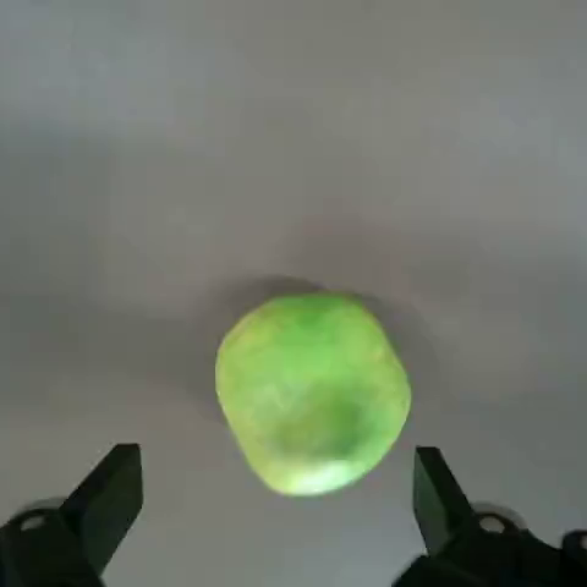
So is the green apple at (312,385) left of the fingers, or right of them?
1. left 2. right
2. right
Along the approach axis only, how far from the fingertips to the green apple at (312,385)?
0.021 m.
